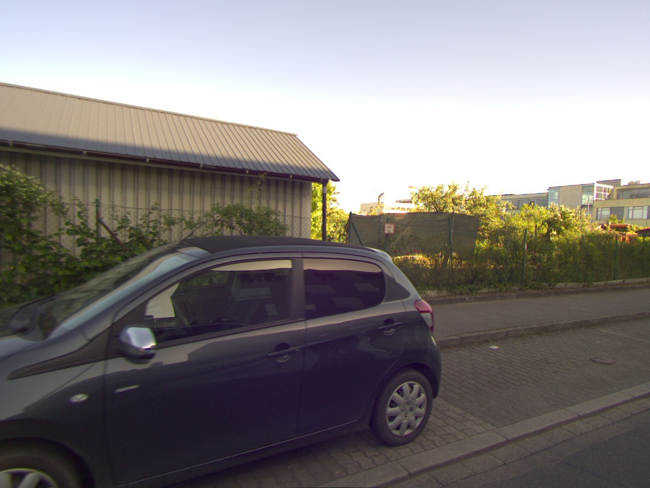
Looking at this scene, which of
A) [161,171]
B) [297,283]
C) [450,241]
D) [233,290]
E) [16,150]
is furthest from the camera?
[450,241]

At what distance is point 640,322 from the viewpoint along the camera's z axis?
24.2 ft

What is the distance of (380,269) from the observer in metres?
2.97

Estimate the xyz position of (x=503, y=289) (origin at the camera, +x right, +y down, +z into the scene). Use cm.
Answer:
(418, 102, 922)

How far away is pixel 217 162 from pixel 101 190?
172 centimetres

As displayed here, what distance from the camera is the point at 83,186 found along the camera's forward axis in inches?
236

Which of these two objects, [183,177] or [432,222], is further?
[432,222]

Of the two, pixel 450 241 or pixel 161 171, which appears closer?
pixel 161 171

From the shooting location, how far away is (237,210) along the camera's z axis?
6182 millimetres

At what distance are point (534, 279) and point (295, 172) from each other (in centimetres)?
678

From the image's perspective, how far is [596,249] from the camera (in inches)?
465

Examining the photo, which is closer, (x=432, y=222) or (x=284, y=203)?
(x=284, y=203)

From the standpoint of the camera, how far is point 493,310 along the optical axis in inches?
284

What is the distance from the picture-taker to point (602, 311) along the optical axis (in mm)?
7587

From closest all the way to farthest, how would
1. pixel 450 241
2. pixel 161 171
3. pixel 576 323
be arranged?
pixel 161 171 < pixel 576 323 < pixel 450 241

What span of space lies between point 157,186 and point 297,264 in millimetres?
4684

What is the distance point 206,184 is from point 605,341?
682 cm

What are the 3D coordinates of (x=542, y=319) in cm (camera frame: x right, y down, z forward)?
(368, 121, 661)

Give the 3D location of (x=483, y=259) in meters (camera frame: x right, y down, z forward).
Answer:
(3.58, 0.33, 8.90)

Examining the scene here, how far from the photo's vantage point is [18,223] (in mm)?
5072

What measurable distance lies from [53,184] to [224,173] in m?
2.42

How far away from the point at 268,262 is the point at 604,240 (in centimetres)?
1233

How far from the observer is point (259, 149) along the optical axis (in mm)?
7490
